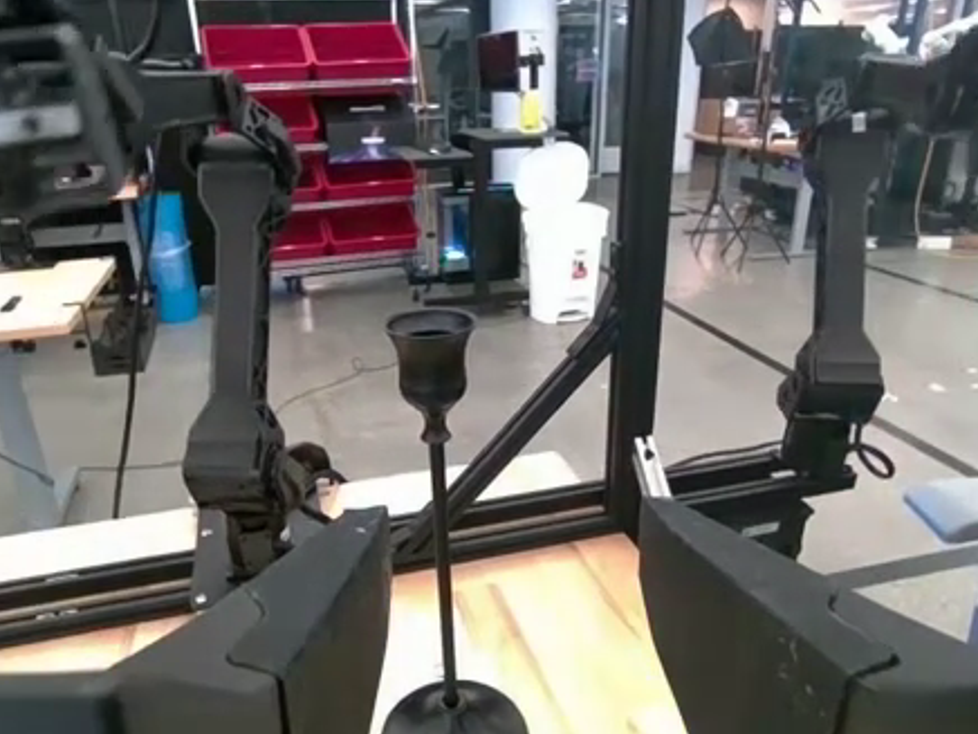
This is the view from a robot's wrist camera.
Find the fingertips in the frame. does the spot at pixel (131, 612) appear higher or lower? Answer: lower
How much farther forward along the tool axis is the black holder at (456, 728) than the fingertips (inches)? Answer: 6.2
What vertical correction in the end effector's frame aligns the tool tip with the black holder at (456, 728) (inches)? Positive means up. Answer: -7.4
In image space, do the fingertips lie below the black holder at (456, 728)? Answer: no
